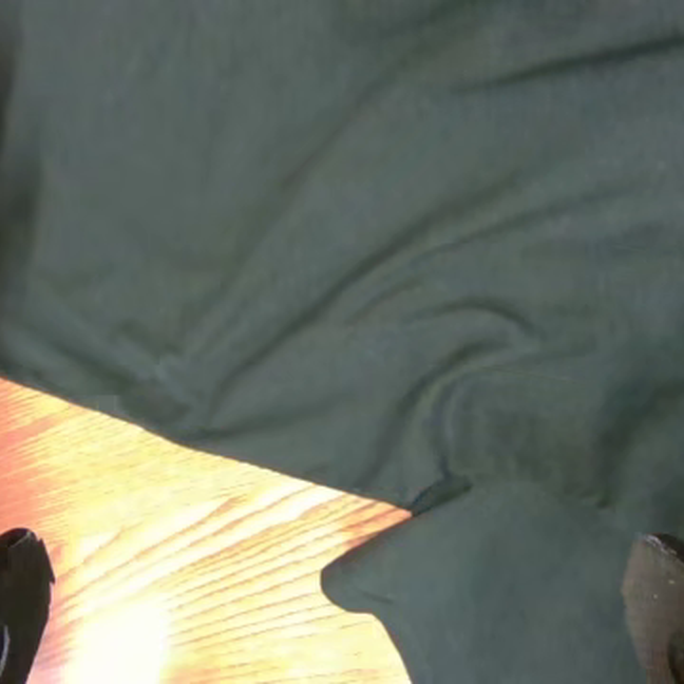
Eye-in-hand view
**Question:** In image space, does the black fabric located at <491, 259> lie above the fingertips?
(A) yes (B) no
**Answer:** A

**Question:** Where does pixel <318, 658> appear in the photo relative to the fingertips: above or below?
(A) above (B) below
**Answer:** B

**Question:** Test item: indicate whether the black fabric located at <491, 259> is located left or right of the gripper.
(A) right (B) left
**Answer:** A

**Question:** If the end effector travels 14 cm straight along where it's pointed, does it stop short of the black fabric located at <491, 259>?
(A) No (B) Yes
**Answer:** B

